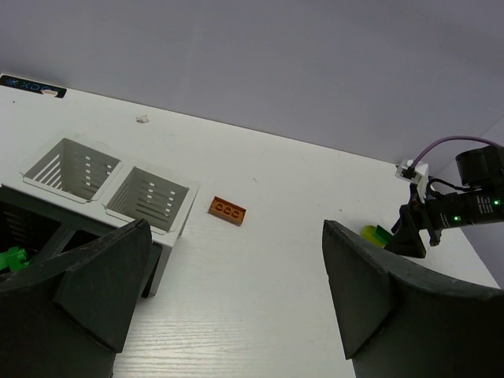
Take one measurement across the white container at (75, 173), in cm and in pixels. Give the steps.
Real size ≈ 19.5 cm
Edge pixels: (46, 144), (176, 240)
Apparent size = √((176 - 46)² + (240 - 144)²) = 162 px
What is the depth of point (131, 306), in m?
0.126
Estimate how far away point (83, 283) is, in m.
0.090
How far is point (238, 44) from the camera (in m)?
0.603
